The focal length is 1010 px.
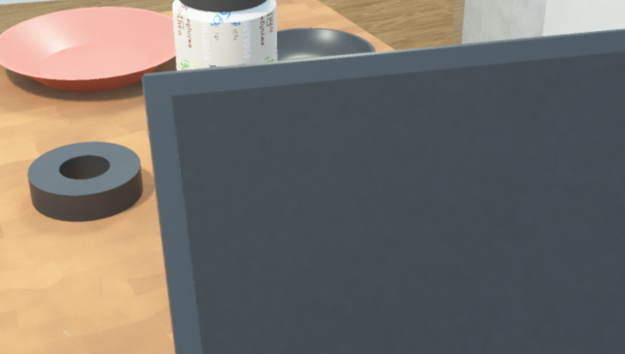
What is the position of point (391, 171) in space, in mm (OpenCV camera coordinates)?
(29, -2, 367)

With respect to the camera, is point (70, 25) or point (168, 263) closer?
point (168, 263)

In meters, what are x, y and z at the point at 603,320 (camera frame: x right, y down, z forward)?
(0.110, 0.054, 0.380)

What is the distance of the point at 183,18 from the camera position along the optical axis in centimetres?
62.7

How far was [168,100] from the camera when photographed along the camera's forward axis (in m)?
0.353

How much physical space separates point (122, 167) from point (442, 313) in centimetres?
32.6

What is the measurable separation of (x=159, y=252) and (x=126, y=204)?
5.5 cm

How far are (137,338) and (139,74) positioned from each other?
0.998 ft

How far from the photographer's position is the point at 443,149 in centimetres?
37.1

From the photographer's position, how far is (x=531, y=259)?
14.79 inches

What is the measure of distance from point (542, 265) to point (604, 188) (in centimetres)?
3.9

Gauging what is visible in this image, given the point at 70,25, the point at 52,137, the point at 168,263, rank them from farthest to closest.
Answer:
the point at 70,25 → the point at 52,137 → the point at 168,263

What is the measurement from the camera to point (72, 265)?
0.579 metres

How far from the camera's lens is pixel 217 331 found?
0.351 meters

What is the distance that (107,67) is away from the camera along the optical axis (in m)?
0.817

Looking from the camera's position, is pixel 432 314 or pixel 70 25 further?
pixel 70 25

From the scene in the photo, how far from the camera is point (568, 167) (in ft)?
1.250

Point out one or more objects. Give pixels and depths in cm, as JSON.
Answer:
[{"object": "plate", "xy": [88, 47], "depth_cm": 85.3}]
